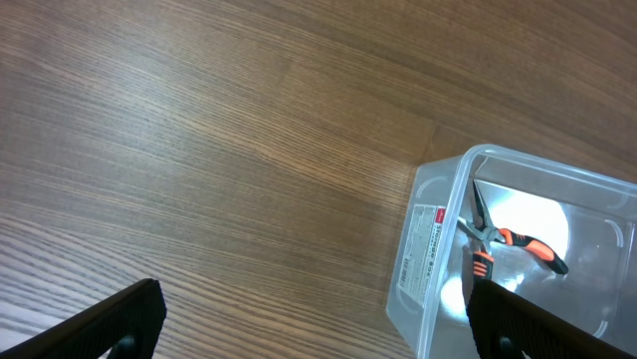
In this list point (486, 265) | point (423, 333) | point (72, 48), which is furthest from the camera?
point (486, 265)

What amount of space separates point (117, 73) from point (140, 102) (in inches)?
1.26

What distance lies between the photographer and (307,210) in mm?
317

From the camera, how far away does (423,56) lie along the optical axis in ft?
1.110

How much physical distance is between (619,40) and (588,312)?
324mm

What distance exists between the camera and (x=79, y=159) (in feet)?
0.925

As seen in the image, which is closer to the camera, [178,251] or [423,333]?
[423,333]

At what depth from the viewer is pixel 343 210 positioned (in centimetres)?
32.3

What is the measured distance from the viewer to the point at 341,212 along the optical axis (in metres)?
0.323

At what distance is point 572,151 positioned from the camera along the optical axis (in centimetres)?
37.2

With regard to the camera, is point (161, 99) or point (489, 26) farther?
point (489, 26)

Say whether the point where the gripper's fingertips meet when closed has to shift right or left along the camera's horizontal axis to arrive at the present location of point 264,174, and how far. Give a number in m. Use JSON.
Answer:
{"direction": "left", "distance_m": 0.052}

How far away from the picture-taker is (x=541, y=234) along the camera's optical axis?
0.360 metres

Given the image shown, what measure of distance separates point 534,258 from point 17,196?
513 mm

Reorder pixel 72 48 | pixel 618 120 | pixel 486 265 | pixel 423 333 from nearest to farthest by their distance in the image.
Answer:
pixel 423 333, pixel 72 48, pixel 486 265, pixel 618 120

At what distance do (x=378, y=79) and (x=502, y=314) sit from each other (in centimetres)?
28.6

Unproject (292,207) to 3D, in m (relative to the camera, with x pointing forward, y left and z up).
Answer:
(0.314, 0.026, -0.026)

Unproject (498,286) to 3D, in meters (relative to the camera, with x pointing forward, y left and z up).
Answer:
(0.084, -0.047, -0.028)

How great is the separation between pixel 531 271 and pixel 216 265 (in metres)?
0.341

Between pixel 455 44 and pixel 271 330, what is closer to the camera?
pixel 271 330

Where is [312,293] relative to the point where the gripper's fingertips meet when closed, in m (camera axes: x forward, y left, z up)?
(0.223, 0.006, -0.077)

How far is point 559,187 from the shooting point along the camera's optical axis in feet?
1.192

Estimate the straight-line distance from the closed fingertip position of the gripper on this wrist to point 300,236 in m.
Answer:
0.222

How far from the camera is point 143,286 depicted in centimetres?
8.6

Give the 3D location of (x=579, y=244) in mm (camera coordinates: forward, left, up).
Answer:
(371, -303, -74)

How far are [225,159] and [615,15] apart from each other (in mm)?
479

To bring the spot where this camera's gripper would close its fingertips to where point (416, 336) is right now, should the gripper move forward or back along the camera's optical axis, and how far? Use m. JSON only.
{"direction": "forward", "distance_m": 0.152}
